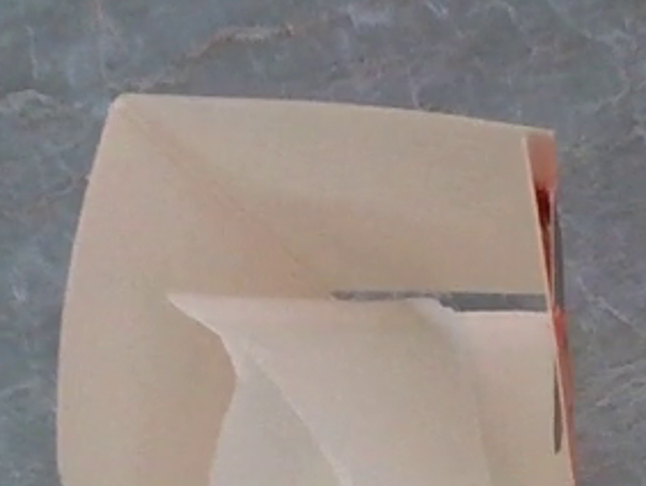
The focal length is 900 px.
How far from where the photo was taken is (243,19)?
0.257 metres

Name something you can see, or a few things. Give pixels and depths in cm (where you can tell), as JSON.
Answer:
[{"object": "white filter", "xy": [356, 445]}, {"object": "box", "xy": [308, 193], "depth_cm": 13.2}]

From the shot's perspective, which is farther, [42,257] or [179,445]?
[42,257]

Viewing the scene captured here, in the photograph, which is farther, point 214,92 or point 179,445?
point 214,92

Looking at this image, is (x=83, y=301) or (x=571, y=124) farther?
(x=571, y=124)

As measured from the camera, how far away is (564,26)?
0.245m

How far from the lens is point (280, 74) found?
251 millimetres

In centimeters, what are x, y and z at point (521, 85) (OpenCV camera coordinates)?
(5.3, -4.2, 24.2)

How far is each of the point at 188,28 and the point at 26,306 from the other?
89mm

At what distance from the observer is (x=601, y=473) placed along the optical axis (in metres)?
0.212

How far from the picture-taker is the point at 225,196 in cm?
13.6

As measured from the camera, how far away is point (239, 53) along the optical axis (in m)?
0.254

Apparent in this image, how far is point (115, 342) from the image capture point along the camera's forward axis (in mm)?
124

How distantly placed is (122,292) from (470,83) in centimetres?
14.6

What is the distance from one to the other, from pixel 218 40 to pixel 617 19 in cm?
11.0

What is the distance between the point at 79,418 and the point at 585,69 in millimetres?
174

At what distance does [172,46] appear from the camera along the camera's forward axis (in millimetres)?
258

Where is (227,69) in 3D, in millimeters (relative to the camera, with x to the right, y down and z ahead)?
(-26, -48, 254)
